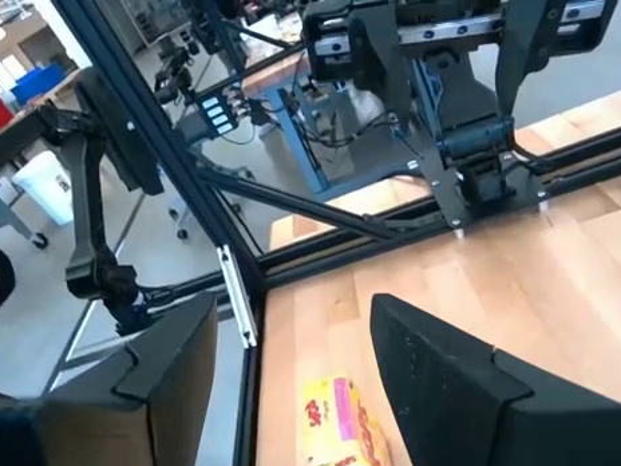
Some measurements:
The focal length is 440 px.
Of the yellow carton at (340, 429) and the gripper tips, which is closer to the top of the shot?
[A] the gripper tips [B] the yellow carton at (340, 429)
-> A
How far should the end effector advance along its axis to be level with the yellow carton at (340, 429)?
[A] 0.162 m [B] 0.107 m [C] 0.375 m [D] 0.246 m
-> A
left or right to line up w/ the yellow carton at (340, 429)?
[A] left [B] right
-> B
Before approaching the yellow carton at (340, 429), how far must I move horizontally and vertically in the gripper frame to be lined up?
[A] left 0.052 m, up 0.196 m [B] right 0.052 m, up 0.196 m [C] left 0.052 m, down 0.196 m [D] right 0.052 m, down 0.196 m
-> D
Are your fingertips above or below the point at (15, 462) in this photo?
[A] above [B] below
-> A
